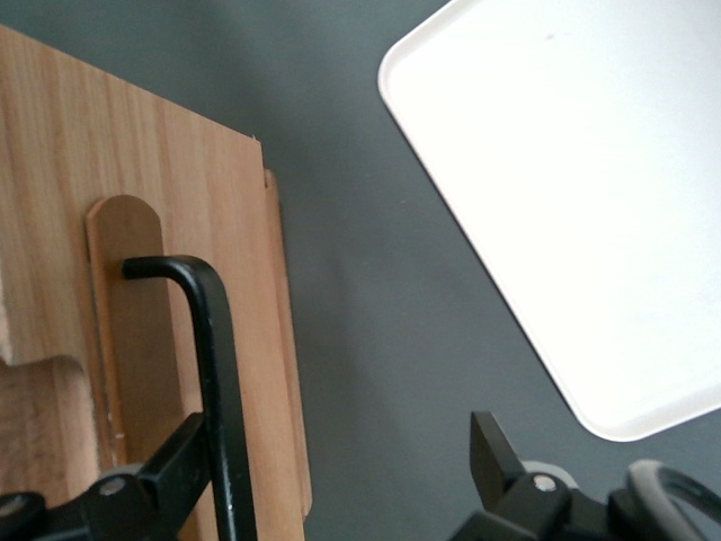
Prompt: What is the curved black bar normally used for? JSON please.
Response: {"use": "gripping to pull or lift"}

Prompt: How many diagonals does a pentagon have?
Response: A pentagon has five diagonals.

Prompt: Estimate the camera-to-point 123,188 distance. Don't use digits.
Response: Seventeen centimetres

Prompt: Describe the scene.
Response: A light wooden piece with a curved black handle stands on the left, and a white tray with rounded corners lies at the upper right. Both are over a plain dark grey surface. Black gripper fingers reach in from the bottom, with the left one at the handle.

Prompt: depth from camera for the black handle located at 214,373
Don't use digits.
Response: Thirteen centimetres

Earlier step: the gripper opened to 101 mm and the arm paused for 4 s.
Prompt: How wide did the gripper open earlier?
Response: 101 mm

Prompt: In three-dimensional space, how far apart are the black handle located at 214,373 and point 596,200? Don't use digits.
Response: Thirty-three centimetres

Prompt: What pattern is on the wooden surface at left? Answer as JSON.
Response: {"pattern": "wood grain"}

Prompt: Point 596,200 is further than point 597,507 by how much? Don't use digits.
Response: Twenty-five centimetres

